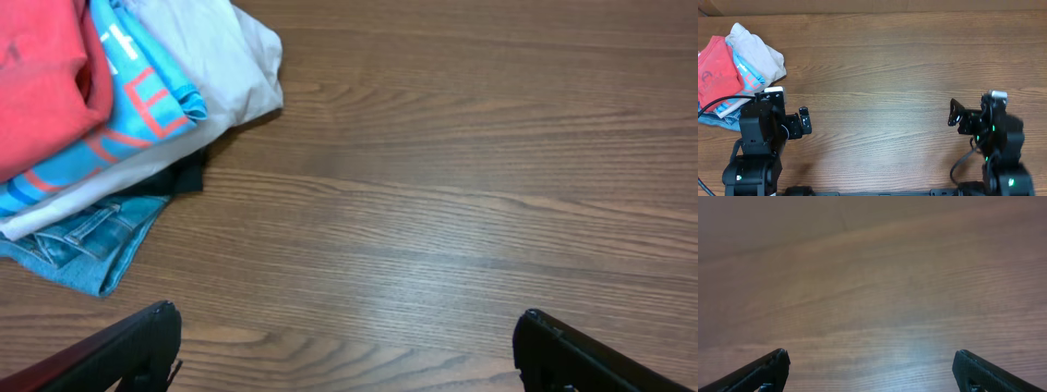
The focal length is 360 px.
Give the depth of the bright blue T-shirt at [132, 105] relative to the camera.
approx. 283 mm
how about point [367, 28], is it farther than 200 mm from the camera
yes
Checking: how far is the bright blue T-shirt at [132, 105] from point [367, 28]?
approx. 300 mm
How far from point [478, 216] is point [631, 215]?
approx. 159 mm
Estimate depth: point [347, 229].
approx. 362 mm
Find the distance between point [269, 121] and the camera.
approx. 409 mm
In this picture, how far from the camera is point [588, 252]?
approx. 350 mm
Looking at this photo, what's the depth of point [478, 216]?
approx. 365 mm
